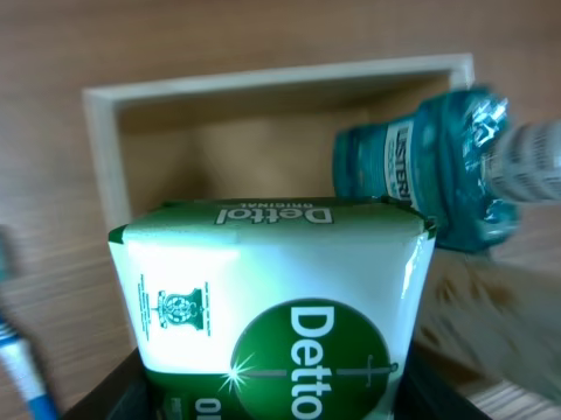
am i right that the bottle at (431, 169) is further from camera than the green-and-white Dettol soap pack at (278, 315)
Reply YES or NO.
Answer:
YES
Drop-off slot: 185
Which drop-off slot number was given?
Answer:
The drop-off slot is 185.
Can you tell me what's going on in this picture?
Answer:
A gripper holds a green-and-white Dettol pack above a box on a wooden surface, with a teal Listerine bottle and a few other items nearby.
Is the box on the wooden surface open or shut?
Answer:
The box is open at the top.
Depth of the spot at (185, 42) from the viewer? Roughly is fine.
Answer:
around 10 inches
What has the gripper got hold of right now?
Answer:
The gripper is holding a green-and-white Dettol pack.
